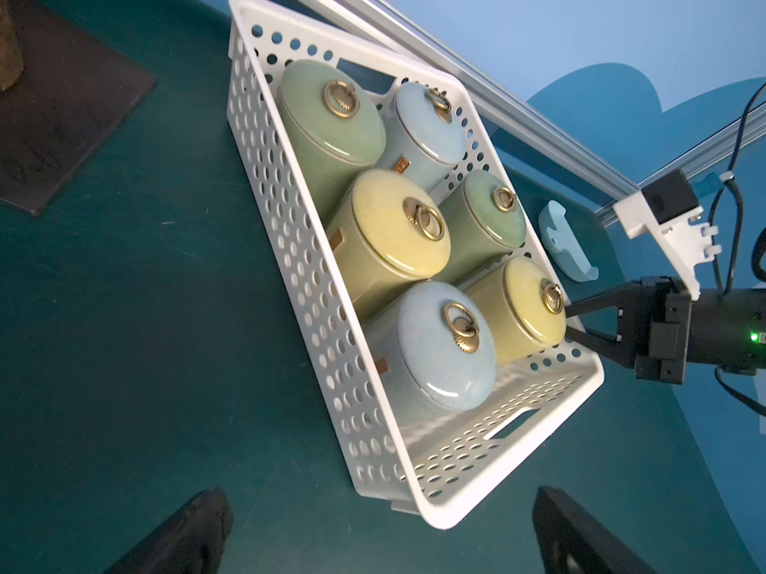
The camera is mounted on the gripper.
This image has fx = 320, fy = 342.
**How far is the dark plate at x=44, y=135 displaced sideways from the gripper fingers in inches?**
Left: 7.9 inches.

**How far forward until the jaws are level with the dark plate at x=44, y=135 in inches?**
Roughly 6.0 inches.

**My camera shows the dark plate at x=44, y=135; should I move up or down in this frame to point straight at it?**
Up.

